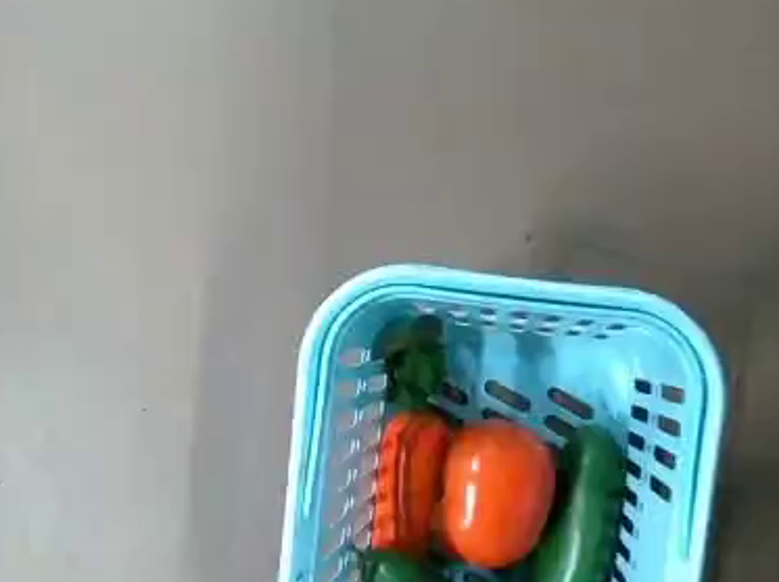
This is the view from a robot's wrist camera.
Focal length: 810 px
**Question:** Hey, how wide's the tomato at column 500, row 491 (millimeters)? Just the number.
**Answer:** 66

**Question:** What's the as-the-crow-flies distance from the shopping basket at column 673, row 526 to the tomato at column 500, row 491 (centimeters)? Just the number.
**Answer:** 10.7

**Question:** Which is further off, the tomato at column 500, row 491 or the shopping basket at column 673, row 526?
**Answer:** tomato

